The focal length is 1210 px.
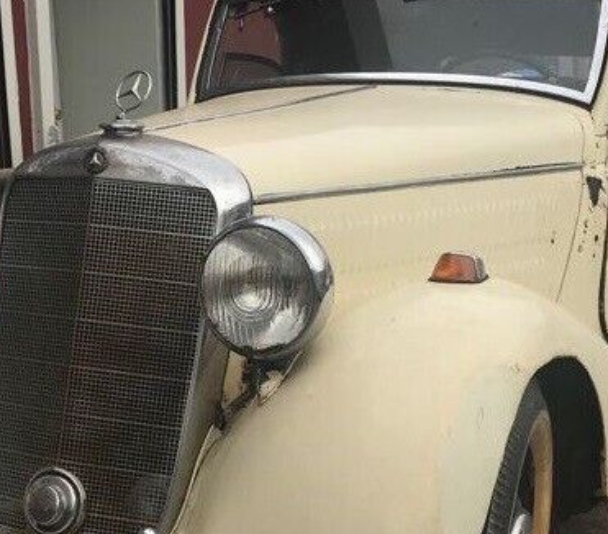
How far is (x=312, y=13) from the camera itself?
3.79 metres

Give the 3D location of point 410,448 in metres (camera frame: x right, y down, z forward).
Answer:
(0.19, 0.32, 2.13)

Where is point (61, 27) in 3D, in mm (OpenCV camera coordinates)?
(-1498, -1483, 7405)

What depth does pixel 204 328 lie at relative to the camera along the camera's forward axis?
92.0 inches

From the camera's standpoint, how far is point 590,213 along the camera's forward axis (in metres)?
3.41

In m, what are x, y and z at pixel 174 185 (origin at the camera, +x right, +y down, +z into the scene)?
(-0.26, -0.16, 2.39)

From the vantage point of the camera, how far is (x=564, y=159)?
3297 mm

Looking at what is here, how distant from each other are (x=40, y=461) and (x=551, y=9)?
2.07 meters

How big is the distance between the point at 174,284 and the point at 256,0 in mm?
1849

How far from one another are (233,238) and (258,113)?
997 mm

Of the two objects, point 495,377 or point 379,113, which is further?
point 379,113

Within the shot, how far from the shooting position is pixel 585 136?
3.41 meters

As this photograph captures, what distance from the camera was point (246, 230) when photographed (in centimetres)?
224

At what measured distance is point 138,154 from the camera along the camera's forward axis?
2435 millimetres

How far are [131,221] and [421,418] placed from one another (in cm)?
70

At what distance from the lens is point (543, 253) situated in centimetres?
324

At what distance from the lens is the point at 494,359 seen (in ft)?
7.60

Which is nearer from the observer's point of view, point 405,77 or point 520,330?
point 520,330

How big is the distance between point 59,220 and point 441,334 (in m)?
0.82

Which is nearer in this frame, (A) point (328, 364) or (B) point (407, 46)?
(A) point (328, 364)

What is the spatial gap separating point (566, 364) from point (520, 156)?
0.62m
